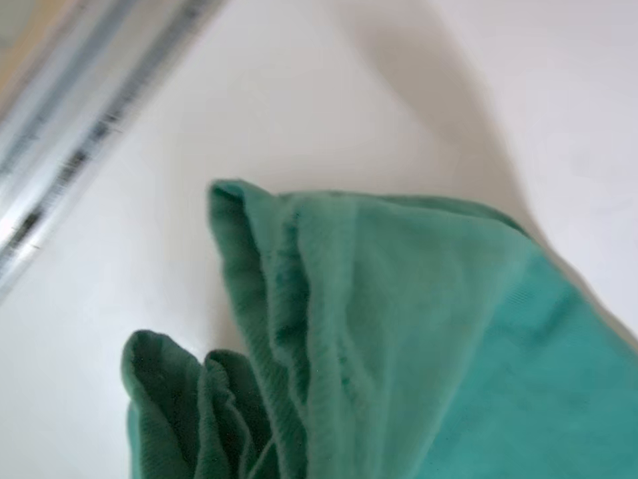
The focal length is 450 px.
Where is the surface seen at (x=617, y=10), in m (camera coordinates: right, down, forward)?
(0.145, -0.102, 0.226)

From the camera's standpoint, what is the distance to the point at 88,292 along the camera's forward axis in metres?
0.24

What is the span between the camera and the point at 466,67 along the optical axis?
228 millimetres

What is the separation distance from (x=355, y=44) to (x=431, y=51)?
3.7 cm

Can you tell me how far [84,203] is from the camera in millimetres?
233

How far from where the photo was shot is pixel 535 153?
0.23 m

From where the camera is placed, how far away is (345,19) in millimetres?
227

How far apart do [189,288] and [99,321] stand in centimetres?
5.1

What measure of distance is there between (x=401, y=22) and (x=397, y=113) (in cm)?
3.9

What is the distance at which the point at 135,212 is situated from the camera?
0.765 feet

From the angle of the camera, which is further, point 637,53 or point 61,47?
point 61,47

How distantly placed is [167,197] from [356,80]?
0.11m

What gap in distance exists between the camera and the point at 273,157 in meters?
0.23

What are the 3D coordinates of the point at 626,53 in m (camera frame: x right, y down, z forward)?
(0.153, -0.085, 0.228)

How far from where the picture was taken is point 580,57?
0.23m

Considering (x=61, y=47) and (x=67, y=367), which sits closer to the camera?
(x=67, y=367)

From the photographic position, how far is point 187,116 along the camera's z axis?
230 mm

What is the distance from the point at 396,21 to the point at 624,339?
0.656ft

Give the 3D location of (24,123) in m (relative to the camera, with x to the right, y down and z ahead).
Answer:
(-0.172, -0.061, 0.276)

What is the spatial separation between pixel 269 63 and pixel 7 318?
183mm

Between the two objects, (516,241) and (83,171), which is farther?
(83,171)
